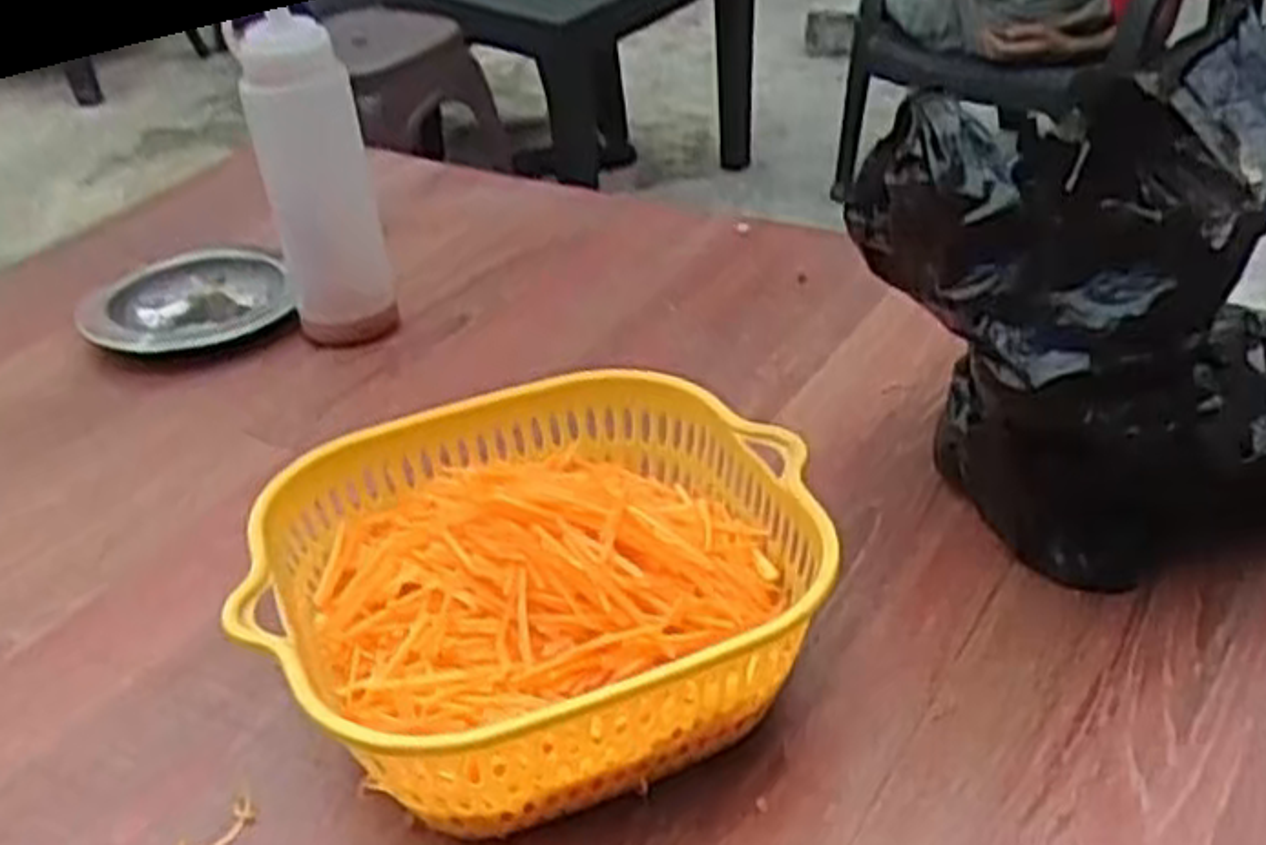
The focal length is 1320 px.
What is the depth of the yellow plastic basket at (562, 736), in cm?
43.7
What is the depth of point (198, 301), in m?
0.723
